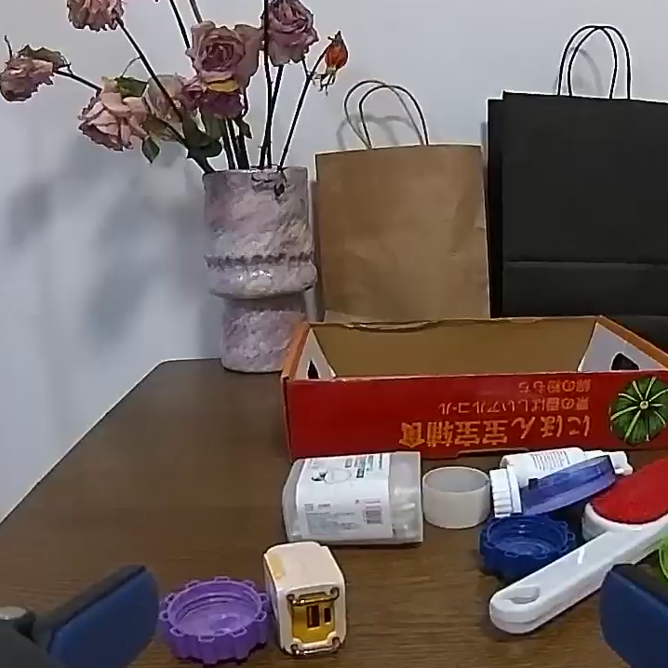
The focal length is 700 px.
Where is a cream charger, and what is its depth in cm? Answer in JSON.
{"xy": [303, 598], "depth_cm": 30.8}
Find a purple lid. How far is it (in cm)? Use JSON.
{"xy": [215, 621], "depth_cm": 32.0}
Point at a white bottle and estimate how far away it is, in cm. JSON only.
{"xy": [353, 498], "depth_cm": 40.3}
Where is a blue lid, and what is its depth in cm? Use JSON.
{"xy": [525, 544], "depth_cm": 39.4}
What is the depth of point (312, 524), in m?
0.41
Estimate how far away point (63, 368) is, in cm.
92.7
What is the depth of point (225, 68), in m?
0.62
